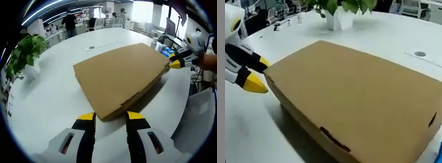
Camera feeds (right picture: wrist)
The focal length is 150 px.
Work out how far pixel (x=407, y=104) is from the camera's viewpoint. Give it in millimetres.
141 millimetres
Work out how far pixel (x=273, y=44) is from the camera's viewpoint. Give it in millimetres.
804 millimetres
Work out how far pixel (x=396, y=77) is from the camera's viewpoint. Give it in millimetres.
184 millimetres
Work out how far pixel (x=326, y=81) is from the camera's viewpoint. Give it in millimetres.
206 millimetres
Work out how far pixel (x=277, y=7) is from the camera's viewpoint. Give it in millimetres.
5500 millimetres
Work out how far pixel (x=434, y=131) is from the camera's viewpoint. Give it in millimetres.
132 millimetres
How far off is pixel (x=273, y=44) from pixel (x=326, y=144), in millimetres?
792 millimetres
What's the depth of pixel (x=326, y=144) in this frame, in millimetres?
147 millimetres
